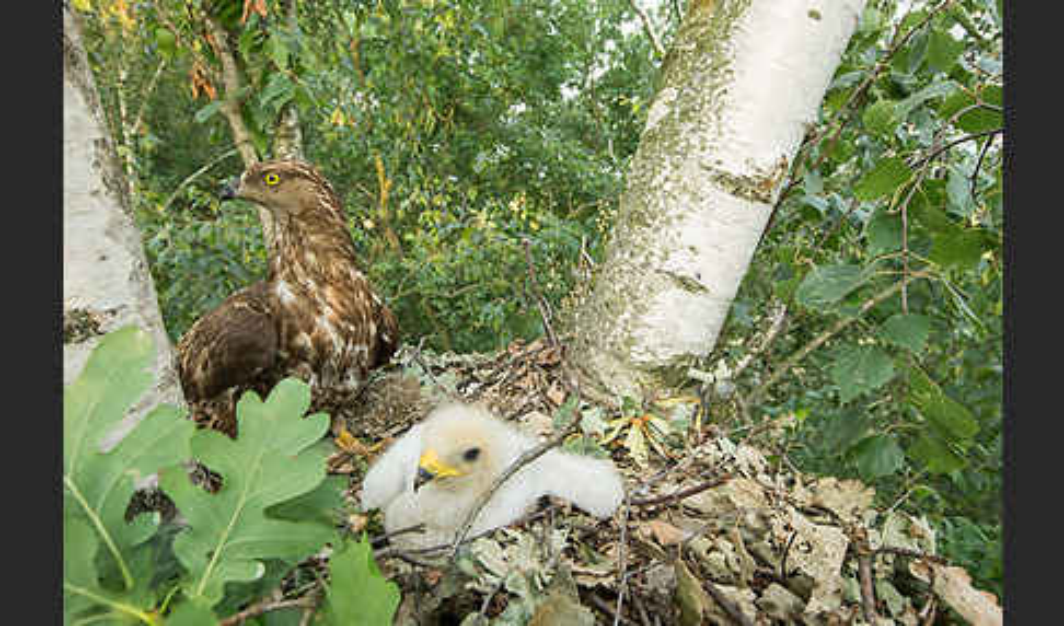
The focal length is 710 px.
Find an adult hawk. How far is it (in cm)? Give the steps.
Location: (290, 307)
Opposite edges: (235, 434), (329, 184)
Size in the image = √((329 − 235)² + (434 − 184)²) = 267 px
Actual size ≈ 32.7 cm
Depth = focal length × actual size ÷ size in the image = 710 × 32.7 ÷ 267 = 87.0 cm
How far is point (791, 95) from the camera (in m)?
0.60
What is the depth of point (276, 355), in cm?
82.5
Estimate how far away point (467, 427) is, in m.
0.58
